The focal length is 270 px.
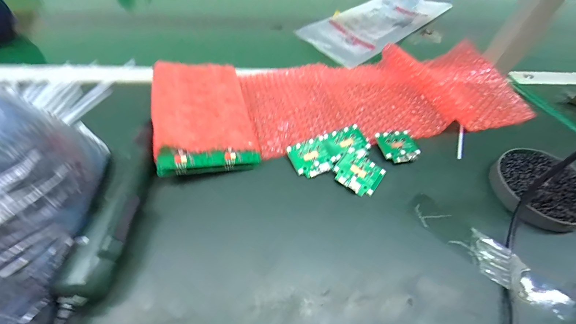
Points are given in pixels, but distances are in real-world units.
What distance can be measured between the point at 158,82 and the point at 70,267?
0.912 ft

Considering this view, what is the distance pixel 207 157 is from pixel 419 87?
35.9cm

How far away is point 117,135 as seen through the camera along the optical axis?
1.681 ft

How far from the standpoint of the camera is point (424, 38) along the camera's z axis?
62.0cm

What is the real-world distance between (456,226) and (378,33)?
477mm

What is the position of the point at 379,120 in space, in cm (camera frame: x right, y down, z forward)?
(14.5, -6.6, 42.3)

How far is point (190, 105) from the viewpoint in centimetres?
37.8

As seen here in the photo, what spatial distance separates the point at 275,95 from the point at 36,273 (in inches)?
14.21

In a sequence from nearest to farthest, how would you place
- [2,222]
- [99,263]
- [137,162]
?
1. [2,222]
2. [99,263]
3. [137,162]

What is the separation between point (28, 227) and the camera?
0.22 metres

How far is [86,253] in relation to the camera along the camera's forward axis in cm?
24.6

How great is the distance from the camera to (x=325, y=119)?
1.385ft

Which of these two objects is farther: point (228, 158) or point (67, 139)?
point (228, 158)

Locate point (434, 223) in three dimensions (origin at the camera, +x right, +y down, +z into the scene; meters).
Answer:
(0.178, 0.075, 0.325)

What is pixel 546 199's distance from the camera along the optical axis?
32.5cm

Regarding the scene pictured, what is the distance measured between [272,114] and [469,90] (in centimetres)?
36.0

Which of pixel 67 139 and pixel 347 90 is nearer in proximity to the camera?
pixel 67 139

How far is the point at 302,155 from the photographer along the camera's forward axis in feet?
1.21

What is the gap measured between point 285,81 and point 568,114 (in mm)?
484

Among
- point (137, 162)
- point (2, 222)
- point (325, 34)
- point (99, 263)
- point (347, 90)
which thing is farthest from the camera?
point (325, 34)

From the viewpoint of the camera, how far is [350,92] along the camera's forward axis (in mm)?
467

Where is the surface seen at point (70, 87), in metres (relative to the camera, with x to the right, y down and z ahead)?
(-0.368, -0.126, 0.450)
